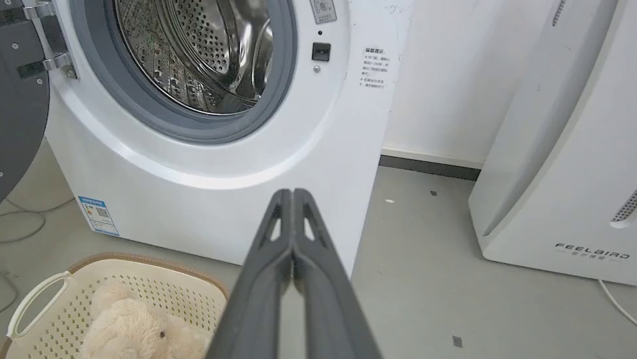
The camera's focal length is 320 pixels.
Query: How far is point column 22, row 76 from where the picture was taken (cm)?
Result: 41.8 centimeters
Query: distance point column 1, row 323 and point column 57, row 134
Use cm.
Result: 38.8 centimeters
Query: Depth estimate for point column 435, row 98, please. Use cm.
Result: 93.8 centimeters
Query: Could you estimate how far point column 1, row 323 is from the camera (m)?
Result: 0.552 meters
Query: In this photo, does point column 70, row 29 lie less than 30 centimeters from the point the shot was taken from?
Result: no
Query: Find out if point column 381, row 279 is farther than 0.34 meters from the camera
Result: yes
